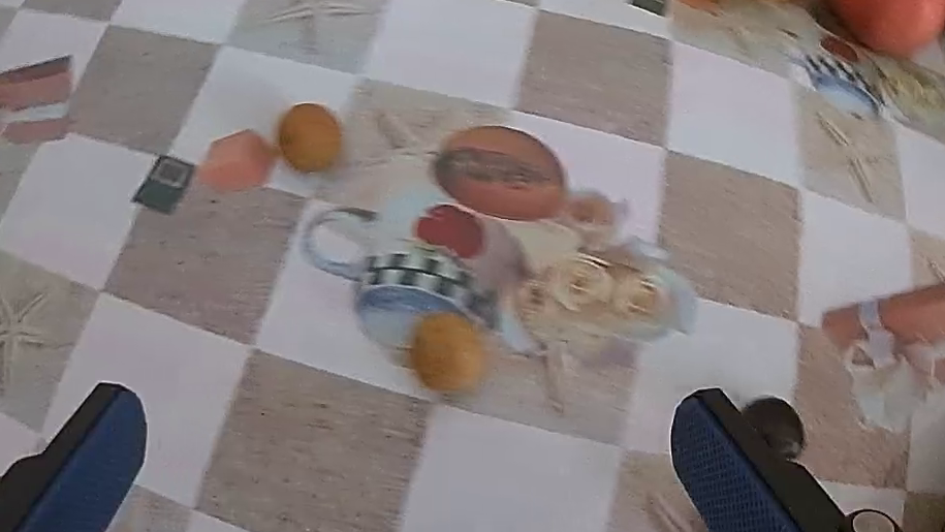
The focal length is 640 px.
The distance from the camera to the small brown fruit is 19 centimeters.
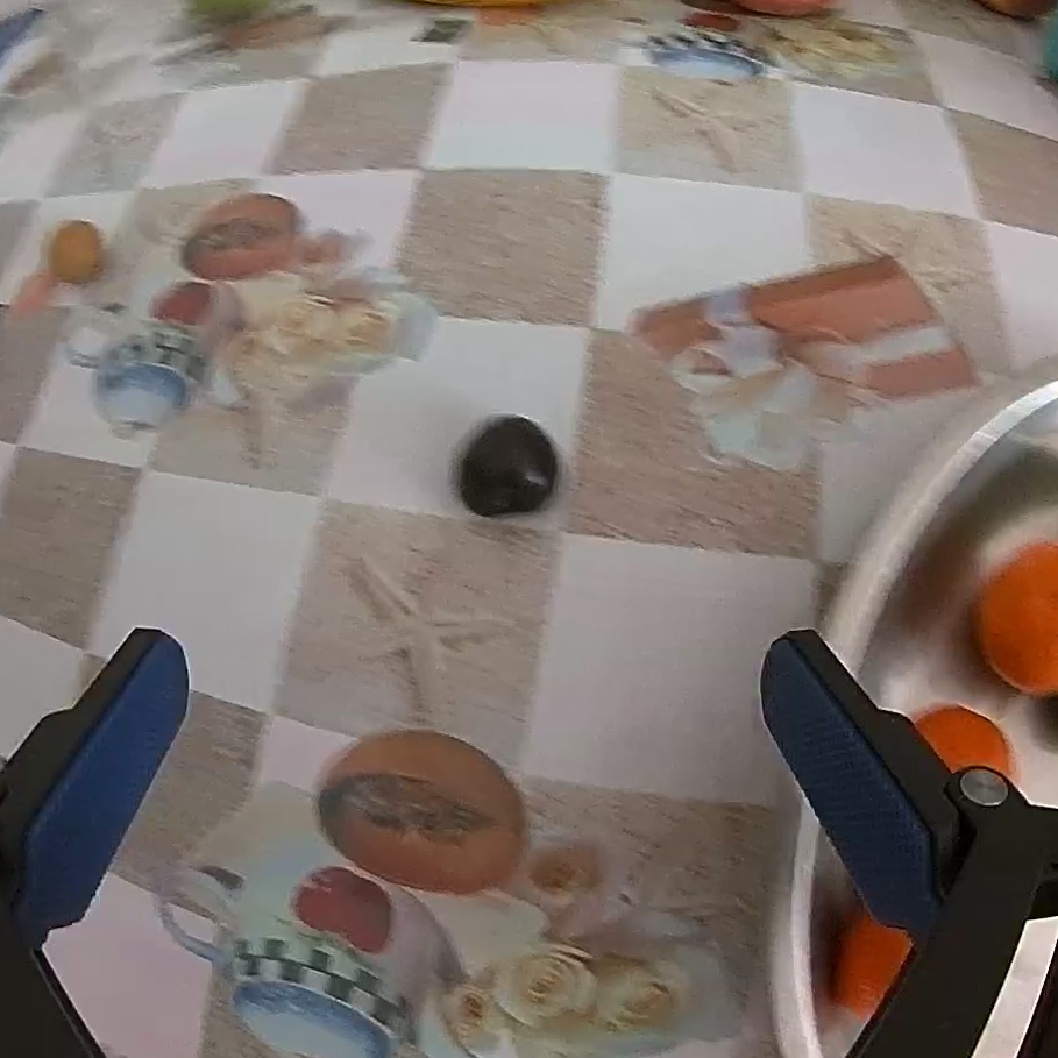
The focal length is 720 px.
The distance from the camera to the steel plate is 14 centimeters.
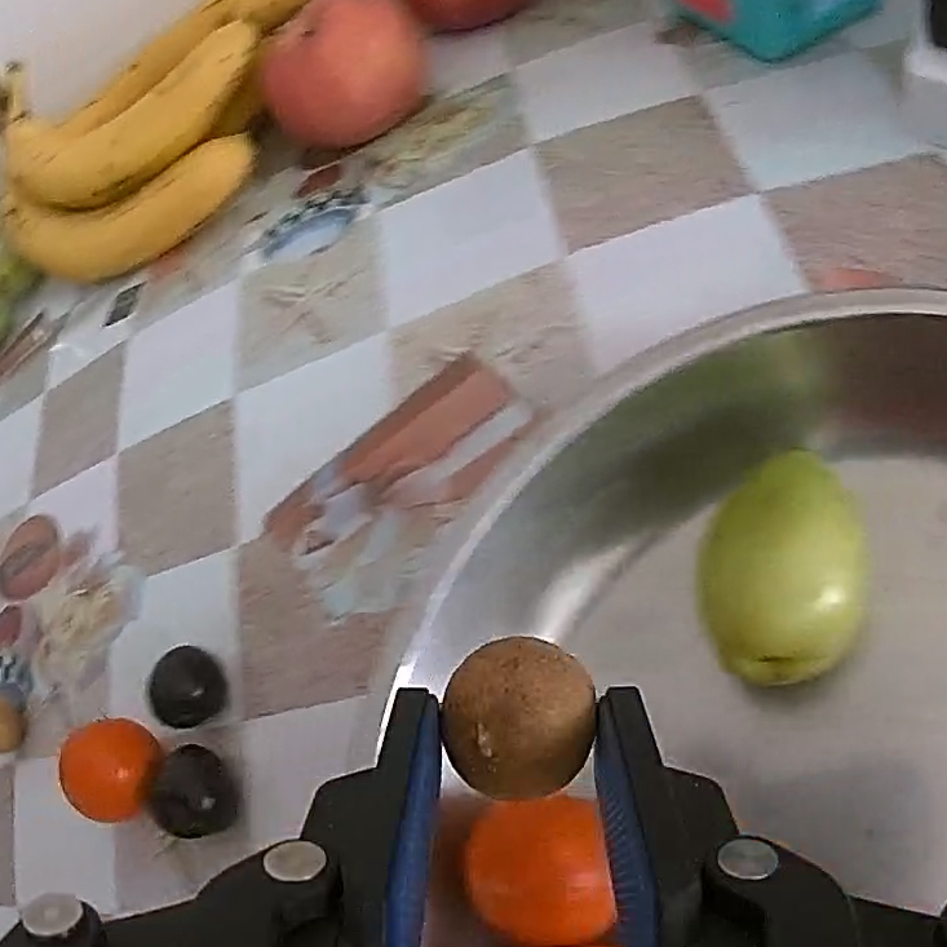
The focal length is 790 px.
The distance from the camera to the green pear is 15 centimeters.
